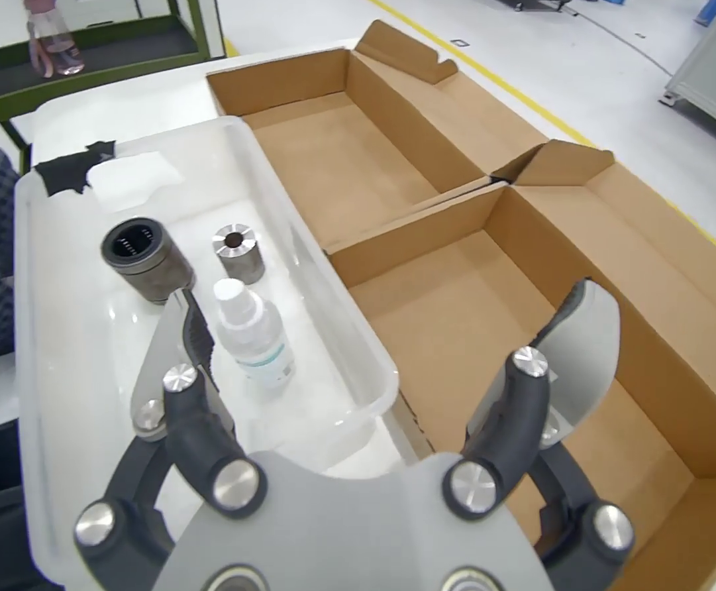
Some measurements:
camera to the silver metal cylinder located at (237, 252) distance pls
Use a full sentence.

The camera sees the silver metal cylinder located at (237, 252) at a depth of 28.3 cm.

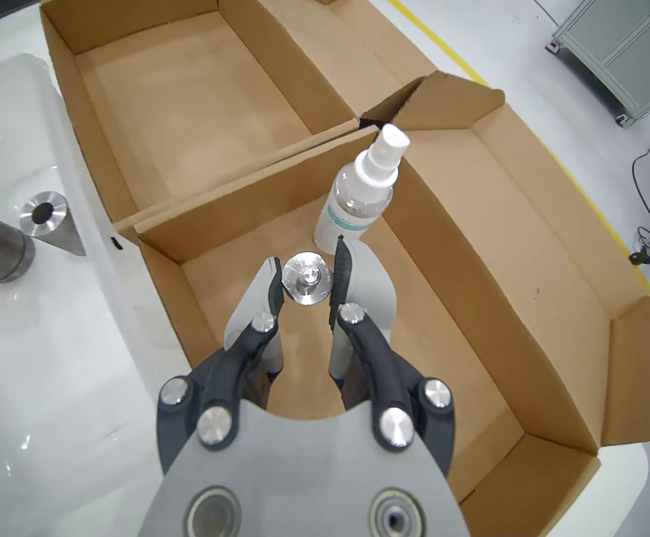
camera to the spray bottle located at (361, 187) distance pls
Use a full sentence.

The camera sees the spray bottle located at (361, 187) at a depth of 14.3 cm.

